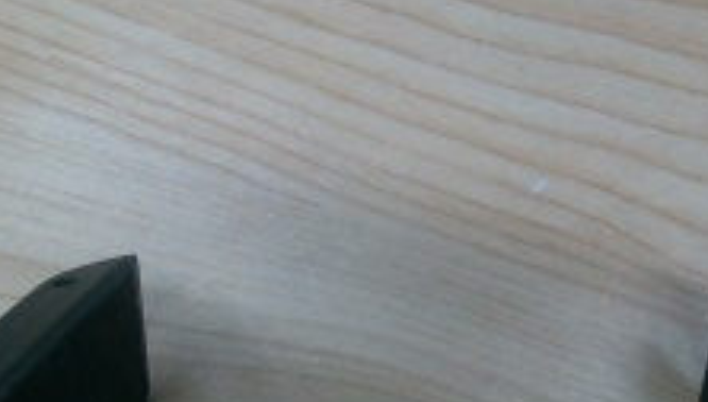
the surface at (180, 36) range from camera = 5.5 inches
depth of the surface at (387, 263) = 4.4 inches
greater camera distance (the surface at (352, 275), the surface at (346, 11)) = the surface at (346, 11)
